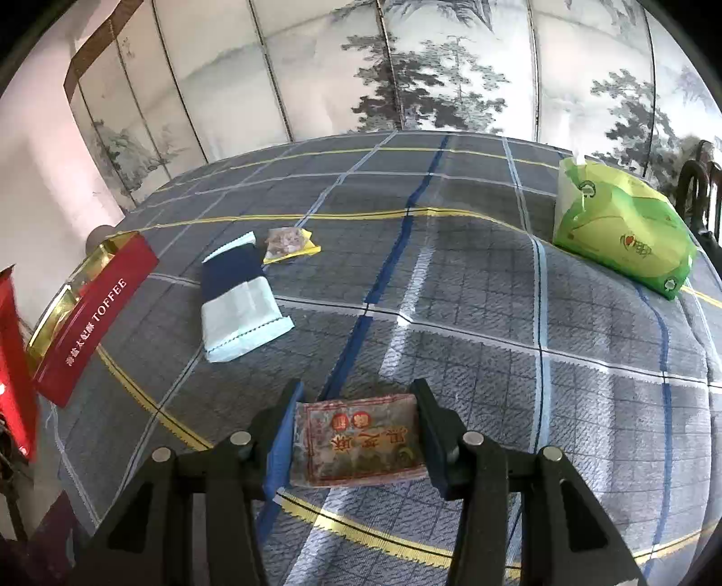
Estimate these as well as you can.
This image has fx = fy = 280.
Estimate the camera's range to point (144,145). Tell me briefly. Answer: 112.7 centimetres.
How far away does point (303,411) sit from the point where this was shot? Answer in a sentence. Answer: I'd say 10.4 centimetres.
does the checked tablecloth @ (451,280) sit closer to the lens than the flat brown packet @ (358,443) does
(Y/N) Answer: N.
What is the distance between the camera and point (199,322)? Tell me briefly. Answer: Maybe 19.1 centimetres.
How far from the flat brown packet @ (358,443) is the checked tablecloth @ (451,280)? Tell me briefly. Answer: Approximately 11.8 centimetres.
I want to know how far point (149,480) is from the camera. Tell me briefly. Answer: Looks like 5.0 centimetres.
